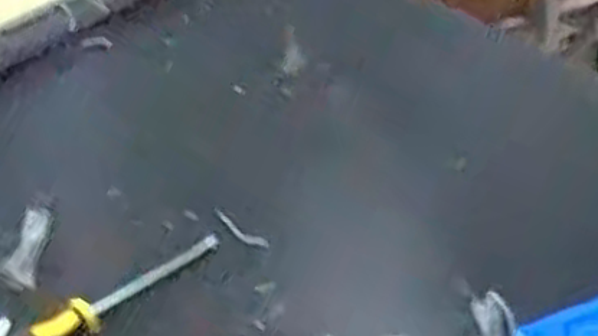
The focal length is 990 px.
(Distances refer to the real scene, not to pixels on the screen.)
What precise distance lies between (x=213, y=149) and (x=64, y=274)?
10.53 inches

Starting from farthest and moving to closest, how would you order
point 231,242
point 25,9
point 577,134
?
1. point 25,9
2. point 577,134
3. point 231,242

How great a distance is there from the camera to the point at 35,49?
125.9cm

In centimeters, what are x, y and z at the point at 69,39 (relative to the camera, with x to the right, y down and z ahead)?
(-29.8, -16.7, 128.2)

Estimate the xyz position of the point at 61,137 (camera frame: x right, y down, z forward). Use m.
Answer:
(-0.297, -0.038, 1.235)

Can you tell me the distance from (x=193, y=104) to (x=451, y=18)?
1.214ft

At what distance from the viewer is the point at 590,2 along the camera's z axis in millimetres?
2579

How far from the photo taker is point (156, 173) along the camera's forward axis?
130.7 cm

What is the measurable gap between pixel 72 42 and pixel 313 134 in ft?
1.112

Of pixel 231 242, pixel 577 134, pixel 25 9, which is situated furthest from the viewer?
pixel 25 9

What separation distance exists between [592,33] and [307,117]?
1.328m

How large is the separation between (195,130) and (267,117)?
0.350 feet

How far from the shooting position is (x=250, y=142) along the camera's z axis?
1.334 m

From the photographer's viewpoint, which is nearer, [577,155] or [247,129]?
[577,155]

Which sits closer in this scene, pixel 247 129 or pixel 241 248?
pixel 241 248

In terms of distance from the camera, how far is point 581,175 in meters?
1.177

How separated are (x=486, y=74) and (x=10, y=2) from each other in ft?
2.042

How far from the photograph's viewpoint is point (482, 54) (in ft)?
4.228

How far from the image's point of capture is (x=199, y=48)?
1.347m

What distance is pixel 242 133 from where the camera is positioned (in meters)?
1.332

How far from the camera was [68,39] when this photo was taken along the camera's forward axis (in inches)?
50.44

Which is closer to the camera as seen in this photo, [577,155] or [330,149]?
[577,155]

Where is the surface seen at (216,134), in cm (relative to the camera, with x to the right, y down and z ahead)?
(-11.2, -4.5, 135.1)
